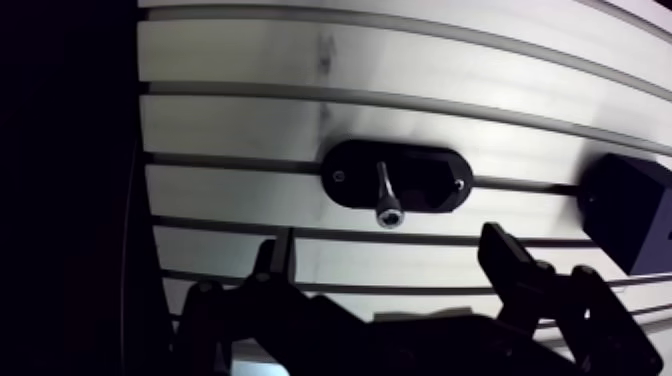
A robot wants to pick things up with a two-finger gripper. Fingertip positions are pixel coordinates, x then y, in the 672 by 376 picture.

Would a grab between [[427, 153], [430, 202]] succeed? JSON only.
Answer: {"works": false, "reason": "too_narrow"}

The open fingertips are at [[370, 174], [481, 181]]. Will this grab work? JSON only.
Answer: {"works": false, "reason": "finger_hits_object"}

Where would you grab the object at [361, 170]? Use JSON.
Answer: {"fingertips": [[425, 229], [431, 120]]}

